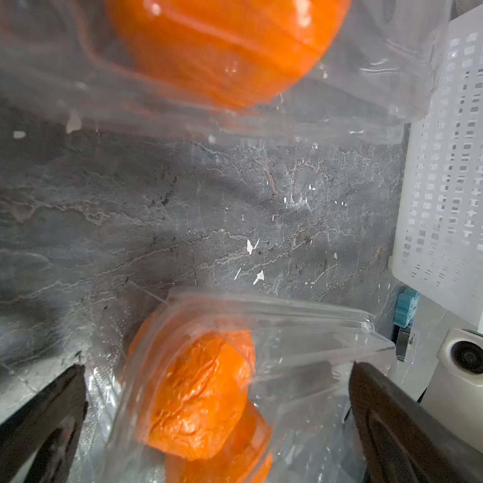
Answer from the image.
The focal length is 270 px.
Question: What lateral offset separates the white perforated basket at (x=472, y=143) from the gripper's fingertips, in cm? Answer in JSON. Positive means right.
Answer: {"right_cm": 25.0}

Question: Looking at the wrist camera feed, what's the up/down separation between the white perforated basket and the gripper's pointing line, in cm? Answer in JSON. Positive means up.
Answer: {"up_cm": 4.0}

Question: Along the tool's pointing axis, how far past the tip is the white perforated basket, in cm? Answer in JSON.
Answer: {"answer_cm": 21.4}

